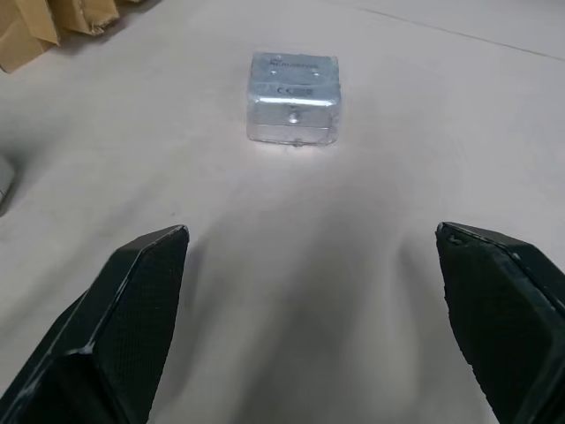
Can you estimate how far the surface at (78, 209) is from the surface at (395, 319)? Tell me briefly. Answer: A string stretched from the surface at (395, 319) to the surface at (78, 209) would measure 12 centimetres.
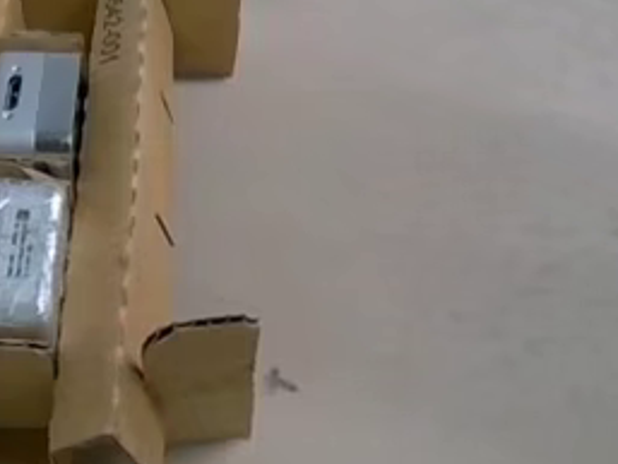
Can you estimate how far the surface at (30, 126) is from the surface at (482, 37)? Tell me briefly. Answer: A string stretched from the surface at (482, 37) to the surface at (30, 126) would measure 17 centimetres.
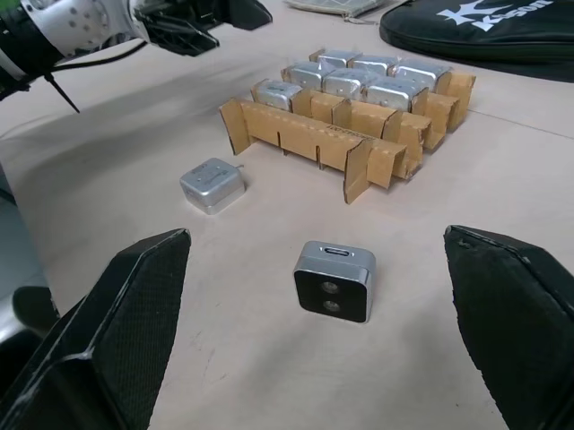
Can you estimate how far the surface at (456, 96) is from the surface at (205, 155)? Tell me briefly. Answer: A string stretched from the surface at (205, 155) to the surface at (456, 96) would measure 24 centimetres.
